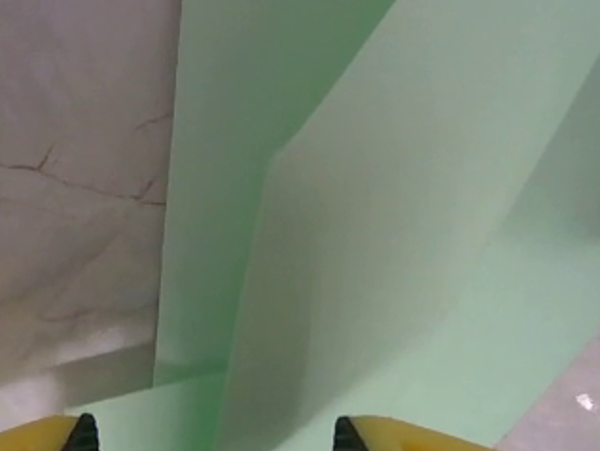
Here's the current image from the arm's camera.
Looking at point (441, 131) and point (165, 101), the one further back is point (441, 131).
distance from point (441, 131) to the plane located at (411, 95) is roughly 0.01 m
From where the picture was taken, the plane located at (411, 95) is about 0.12 m away.
The distance between the camera and point (231, 396) comes out to 0.12 m.
Point (298, 260) sits 0.12 m from the camera.
